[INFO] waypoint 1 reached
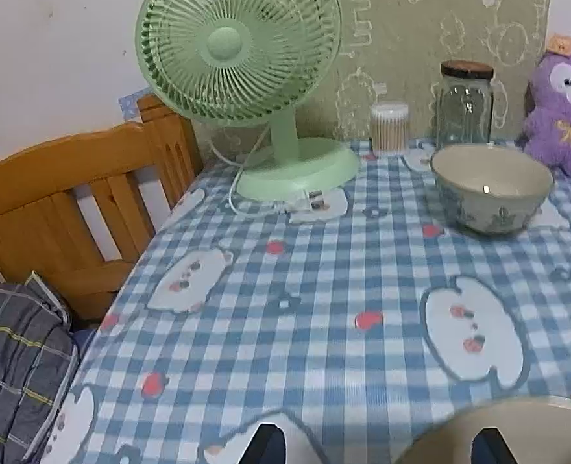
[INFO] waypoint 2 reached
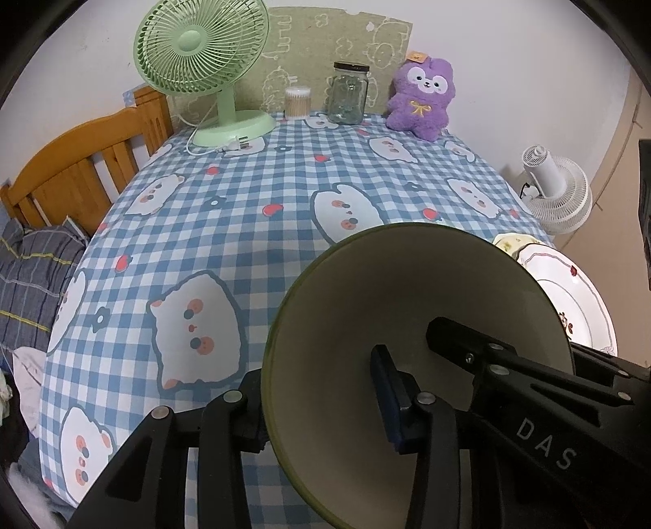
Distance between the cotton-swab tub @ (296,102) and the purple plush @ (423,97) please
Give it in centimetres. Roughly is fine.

26

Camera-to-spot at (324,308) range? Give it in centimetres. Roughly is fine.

10

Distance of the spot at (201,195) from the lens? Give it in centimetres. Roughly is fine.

27

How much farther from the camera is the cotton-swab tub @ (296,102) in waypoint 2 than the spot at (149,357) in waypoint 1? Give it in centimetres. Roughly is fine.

9

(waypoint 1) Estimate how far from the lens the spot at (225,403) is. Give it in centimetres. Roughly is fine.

27

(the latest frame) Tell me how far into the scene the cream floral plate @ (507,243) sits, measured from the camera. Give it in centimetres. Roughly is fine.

21

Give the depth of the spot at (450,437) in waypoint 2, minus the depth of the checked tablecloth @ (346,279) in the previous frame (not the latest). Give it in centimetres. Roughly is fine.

-30

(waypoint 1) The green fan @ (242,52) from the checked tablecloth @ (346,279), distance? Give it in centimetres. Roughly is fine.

24

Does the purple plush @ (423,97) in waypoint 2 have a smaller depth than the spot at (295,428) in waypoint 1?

no

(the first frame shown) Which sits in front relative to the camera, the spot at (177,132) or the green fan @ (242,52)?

green fan @ (242,52)

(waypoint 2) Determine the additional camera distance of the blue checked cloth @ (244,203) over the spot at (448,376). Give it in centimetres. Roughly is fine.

15

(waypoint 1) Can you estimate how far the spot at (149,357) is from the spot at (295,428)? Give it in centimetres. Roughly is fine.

15

